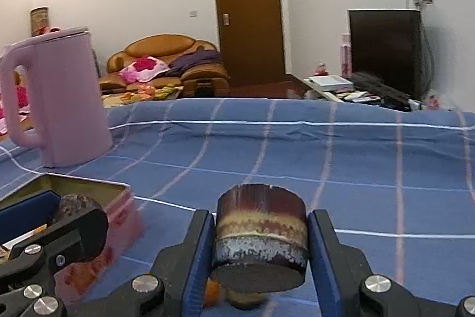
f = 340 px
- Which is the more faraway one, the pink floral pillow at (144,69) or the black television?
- The pink floral pillow is more distant.
